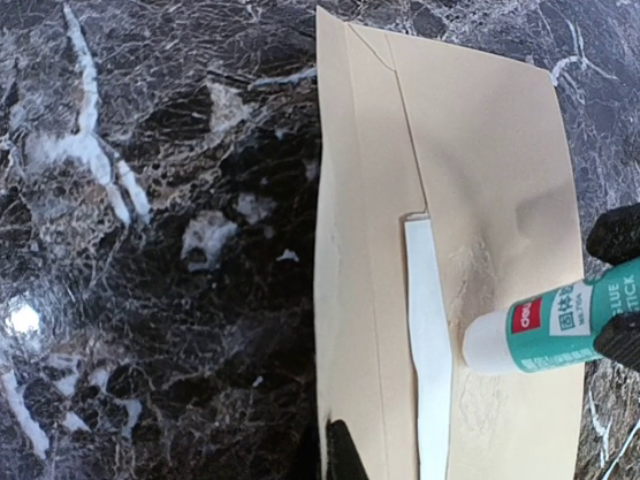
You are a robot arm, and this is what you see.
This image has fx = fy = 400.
Operator: Depth of pixel 625,380 from the viewer, in cm?
Robot: 17.4 cm
Operator: How far away does pixel 495,24 sit from the point where this was shot, in cm?
Robot: 14.5 cm
Operator: From this vantage point, how far off is pixel 204,413, in cm?
Robot: 9.7 cm
Operator: Give me the range from the camera to pixel 138,142. In cm, please.
Robot: 9.4 cm
Operator: What's the range from the camera to pixel 455,394, in cm?
Robot: 12.2 cm
Operator: Length of the straight line joining pixel 455,394 and pixel 562,36, in cm?
Robot: 18.7 cm
Operator: Tell me how far into the scene pixel 389,424 sits, measured from the camera. In cm, please.
Robot: 11.3 cm
